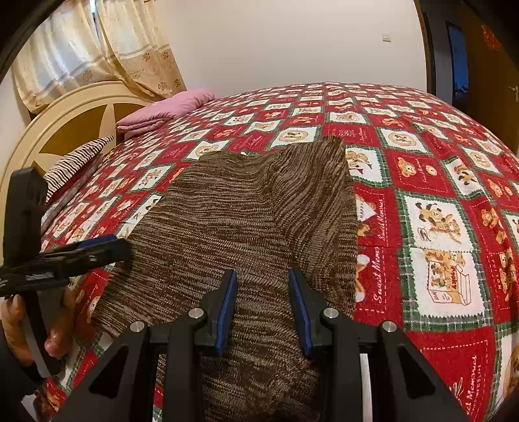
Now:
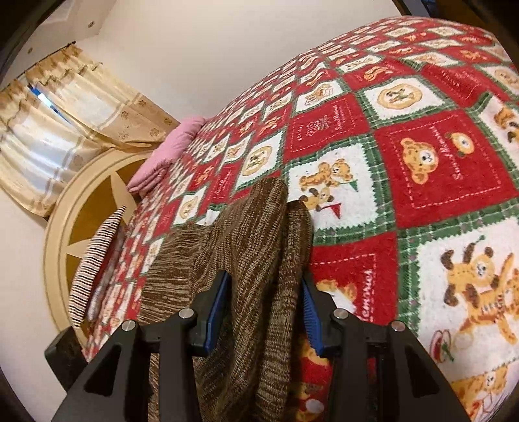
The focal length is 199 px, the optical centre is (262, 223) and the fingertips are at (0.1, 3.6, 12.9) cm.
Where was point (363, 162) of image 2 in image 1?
[375, 158]
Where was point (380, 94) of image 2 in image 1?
[390, 134]
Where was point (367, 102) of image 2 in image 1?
[381, 134]
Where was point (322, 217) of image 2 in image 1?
[352, 172]
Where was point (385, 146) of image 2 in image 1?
[389, 156]
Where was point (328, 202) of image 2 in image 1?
[355, 167]
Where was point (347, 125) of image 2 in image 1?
[367, 140]
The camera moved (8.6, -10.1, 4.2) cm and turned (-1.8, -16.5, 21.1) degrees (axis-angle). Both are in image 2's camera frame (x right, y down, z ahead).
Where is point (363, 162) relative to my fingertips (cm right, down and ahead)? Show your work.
Match in image 1: (375, 158)
Lens distortion: too large to triangulate
Depth by eye ≈ 12.3 cm
Right of the camera ≈ 7.1 cm
Down from the camera ≈ -4.3 cm
From the fingertips = (right, down, depth) − fingertips = (7.1, -4.3, 12.3) − (0.1, 3.6, 12.9) = (7.0, -7.9, -0.6) cm
Between the fingers? no
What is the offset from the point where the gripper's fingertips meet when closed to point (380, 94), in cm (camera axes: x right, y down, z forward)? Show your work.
Match in image 1: (390, 134)
Lens distortion: too large to triangulate
Depth by eye ≈ 14.5 cm
Right of the camera ≈ 12.0 cm
Down from the camera ≈ -13.2 cm
From the fingertips = (right, down, depth) − fingertips = (12.0, -13.2, 14.5) − (0.1, 3.6, 12.9) = (11.9, -16.8, 1.6) cm
Between the fingers? no
